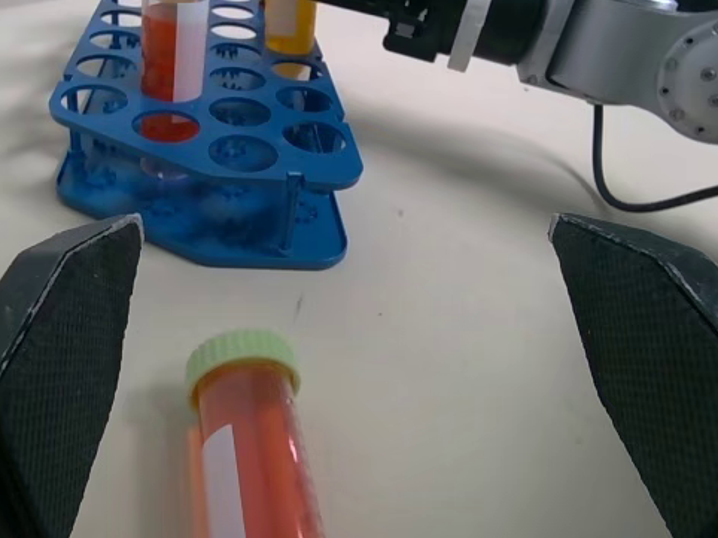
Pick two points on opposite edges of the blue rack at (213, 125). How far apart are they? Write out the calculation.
Physical size ~ 13.1 cm
Endpoints: (49, 106), (353, 142)
Apparent size = sqrt((353 - 49)**2 + (142 - 106)**2) = 306 px
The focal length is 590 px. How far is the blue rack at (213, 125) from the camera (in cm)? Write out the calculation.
Depth = focal length * physical size / apparent size = 590 * 13.1 / 306 = 25.3 cm
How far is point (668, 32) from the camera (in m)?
0.263
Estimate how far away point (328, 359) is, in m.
0.209
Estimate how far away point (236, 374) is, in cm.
17.2
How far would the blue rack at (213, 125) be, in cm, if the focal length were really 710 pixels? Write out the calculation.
Depth = focal length * physical size / apparent size = 710 * 13.1 / 306 = 30.4 cm
